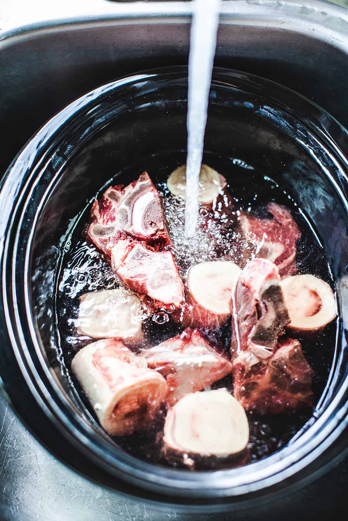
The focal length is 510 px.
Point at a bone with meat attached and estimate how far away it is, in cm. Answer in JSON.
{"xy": [257, 309], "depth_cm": 39.8}
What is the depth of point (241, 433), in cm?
38.1
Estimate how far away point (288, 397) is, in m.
0.408
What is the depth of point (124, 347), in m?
0.426
